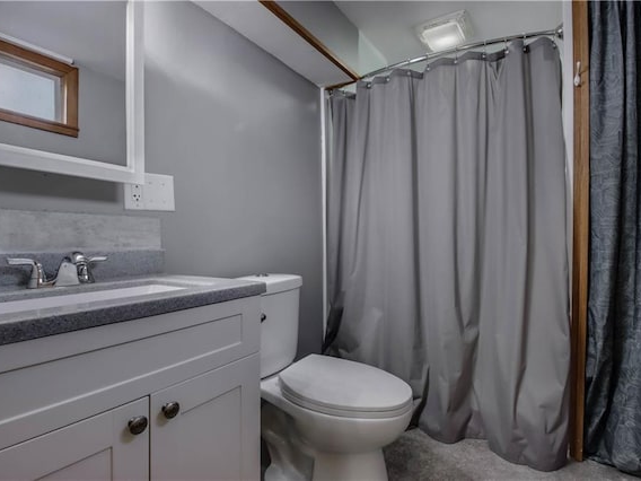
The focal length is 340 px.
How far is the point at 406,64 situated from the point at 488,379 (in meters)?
1.66

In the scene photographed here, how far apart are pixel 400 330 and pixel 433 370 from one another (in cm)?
25

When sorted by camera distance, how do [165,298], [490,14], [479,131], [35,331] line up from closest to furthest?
[35,331] → [165,298] → [479,131] → [490,14]

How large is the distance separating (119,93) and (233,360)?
952 mm

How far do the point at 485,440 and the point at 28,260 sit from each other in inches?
76.8

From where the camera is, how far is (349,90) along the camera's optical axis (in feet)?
7.09

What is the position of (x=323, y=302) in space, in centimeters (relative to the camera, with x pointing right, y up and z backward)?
(2, -39, -216)

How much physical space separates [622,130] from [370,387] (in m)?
1.46

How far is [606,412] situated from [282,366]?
4.66 ft

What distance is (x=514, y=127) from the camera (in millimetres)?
1542

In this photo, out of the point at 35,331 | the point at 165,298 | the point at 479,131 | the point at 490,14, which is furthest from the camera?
the point at 490,14

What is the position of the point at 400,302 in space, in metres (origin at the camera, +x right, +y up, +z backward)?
(0.42, -0.33, -1.81)

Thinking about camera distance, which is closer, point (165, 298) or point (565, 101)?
point (165, 298)

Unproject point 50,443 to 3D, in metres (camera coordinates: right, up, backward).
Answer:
(-0.46, -0.34, -0.60)

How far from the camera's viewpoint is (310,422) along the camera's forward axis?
1.20 meters

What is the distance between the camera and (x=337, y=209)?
6.84 feet

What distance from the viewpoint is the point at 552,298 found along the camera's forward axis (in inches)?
57.2

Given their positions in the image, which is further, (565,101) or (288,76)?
(288,76)

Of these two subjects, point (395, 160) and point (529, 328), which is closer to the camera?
point (529, 328)

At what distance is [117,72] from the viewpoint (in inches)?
45.6

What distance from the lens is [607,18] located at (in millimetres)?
1436

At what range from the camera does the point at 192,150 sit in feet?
4.60

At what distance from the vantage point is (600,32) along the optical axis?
56.7 inches
